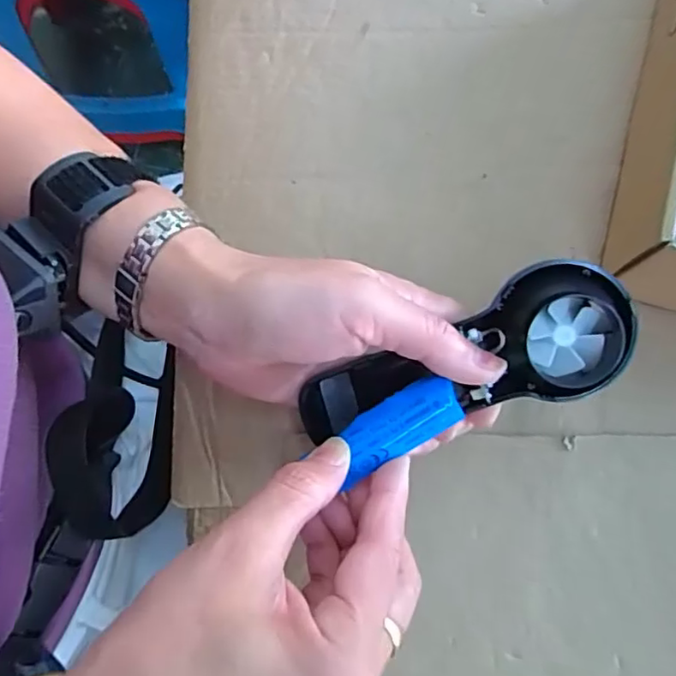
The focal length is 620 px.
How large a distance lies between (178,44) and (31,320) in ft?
2.351

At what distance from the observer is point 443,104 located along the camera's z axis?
37.4 cm

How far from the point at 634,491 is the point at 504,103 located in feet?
0.777

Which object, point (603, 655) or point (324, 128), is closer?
point (603, 655)

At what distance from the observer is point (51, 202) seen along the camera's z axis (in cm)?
26.9

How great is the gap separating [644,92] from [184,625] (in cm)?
36.3

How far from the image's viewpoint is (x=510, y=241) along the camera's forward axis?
363mm

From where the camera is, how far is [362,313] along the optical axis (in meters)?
0.235

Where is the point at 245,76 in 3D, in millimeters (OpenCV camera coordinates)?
(-56, -158, 374)

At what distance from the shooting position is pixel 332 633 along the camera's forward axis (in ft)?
0.646

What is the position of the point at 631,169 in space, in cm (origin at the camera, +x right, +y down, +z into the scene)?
(17.2, -9.9, 36.1)

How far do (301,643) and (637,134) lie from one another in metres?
0.327

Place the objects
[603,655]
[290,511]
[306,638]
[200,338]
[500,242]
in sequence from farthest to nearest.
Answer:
[500,242], [603,655], [200,338], [290,511], [306,638]

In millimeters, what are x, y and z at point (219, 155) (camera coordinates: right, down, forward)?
(-69, -106, 360)

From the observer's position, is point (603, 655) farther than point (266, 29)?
No

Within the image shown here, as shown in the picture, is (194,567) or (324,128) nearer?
(194,567)

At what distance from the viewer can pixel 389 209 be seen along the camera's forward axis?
1.195 ft

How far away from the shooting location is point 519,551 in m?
0.321

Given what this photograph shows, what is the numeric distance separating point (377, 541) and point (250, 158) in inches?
9.24

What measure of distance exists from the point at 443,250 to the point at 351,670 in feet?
0.786

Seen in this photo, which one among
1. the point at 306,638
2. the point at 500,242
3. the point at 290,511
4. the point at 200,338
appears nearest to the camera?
the point at 306,638

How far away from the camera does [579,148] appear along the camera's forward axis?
370mm

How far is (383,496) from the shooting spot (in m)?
0.241
